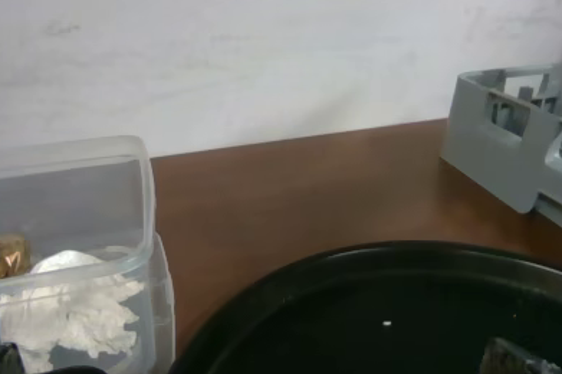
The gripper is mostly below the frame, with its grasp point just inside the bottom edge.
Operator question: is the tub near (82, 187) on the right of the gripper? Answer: no
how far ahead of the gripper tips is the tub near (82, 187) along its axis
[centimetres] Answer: approximately 29.4 cm
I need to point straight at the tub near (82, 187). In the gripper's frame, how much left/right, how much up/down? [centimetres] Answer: 14.9 cm left, 9.4 cm down
